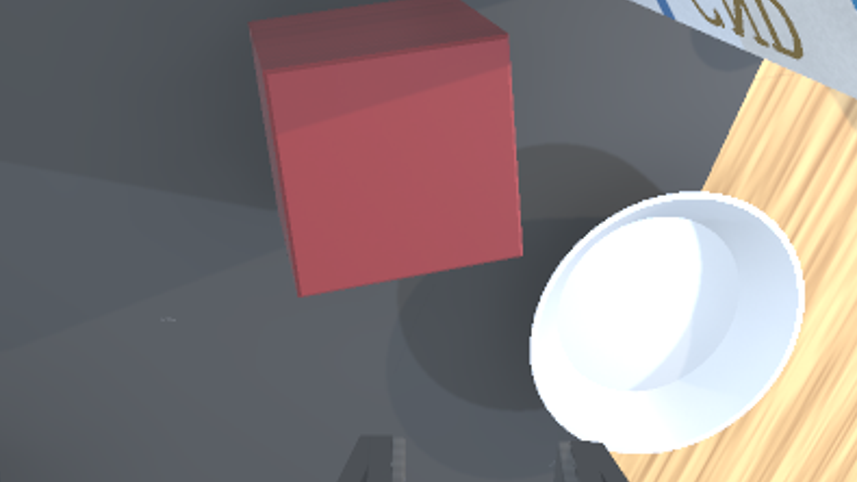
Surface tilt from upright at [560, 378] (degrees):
39
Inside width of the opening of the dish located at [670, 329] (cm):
6.2
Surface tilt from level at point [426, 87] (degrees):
0
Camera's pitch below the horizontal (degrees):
63
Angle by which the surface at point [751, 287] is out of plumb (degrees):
39
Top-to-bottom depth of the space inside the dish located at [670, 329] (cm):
1.1
